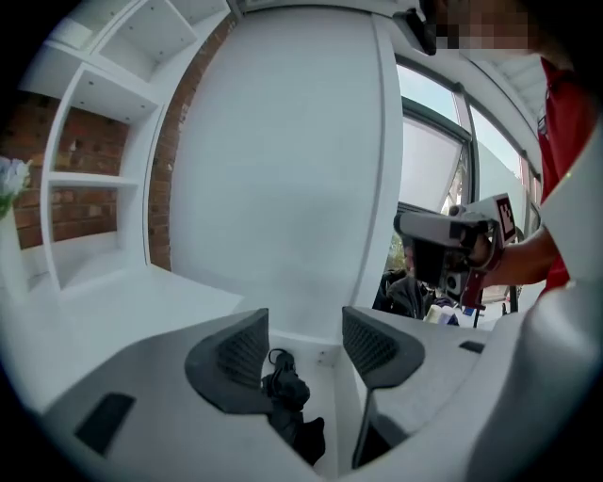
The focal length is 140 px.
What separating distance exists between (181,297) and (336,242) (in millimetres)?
556

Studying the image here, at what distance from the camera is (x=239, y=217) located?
1.982 feet

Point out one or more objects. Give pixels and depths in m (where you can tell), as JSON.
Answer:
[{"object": "umbrella", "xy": [288, 404]}, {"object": "drawer", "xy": [324, 366], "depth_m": 0.276}]

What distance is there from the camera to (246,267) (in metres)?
0.642

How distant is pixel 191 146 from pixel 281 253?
74.7 centimetres

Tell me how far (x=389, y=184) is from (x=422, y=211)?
1.712ft

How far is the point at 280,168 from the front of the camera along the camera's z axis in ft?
1.825

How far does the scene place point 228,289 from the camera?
26.41 inches

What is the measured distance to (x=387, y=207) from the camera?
0.547 meters

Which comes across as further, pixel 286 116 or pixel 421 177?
pixel 421 177

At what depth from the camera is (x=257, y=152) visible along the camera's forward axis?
1.804ft

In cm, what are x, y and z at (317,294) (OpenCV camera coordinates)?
(7.0, 25.2, 64.0)

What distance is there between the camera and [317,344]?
265 mm

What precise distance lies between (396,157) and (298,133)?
17.30 inches

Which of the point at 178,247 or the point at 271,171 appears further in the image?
the point at 178,247

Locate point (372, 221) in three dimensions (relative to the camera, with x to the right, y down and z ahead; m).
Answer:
(0.296, -0.080, 0.568)

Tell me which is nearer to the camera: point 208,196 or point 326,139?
point 326,139

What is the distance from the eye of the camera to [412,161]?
829mm
